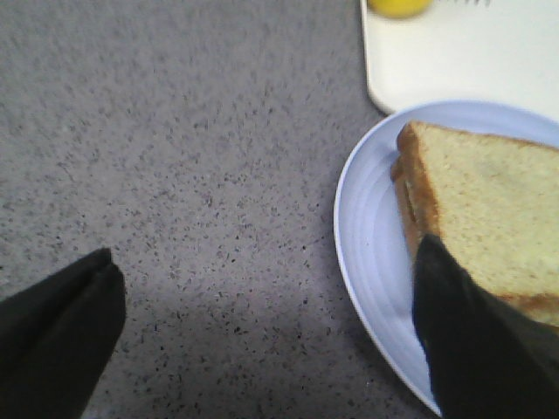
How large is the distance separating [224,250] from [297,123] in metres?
0.112

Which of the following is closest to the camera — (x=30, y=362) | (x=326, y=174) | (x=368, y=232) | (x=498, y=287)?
(x=30, y=362)

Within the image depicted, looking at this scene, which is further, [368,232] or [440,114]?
[440,114]

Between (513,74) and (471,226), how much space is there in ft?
0.676

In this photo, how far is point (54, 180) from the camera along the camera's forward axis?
265 mm

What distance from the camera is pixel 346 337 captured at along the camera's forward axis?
23.7 centimetres

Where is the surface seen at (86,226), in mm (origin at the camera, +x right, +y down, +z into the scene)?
(-113, 21, 252)

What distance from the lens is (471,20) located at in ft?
1.332

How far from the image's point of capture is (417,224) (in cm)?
24.6

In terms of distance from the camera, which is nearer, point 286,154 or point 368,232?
point 368,232

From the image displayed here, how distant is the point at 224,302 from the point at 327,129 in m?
0.146

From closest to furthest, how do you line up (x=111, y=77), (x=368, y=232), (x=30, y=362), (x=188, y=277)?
1. (x=30, y=362)
2. (x=188, y=277)
3. (x=368, y=232)
4. (x=111, y=77)

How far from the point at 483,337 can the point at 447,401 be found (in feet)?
0.067

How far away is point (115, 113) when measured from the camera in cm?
29.7

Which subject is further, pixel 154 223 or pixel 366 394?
pixel 154 223

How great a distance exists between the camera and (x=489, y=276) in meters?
0.222

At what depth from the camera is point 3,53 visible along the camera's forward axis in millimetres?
313

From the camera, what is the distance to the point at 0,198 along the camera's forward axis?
0.836ft

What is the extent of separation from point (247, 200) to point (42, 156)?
5.20 inches

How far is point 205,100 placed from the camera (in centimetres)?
31.3

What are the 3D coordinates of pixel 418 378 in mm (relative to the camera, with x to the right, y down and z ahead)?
(67, 92, 210)

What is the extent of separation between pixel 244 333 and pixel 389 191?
131 mm

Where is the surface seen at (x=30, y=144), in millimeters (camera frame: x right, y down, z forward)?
(-160, -29, 276)
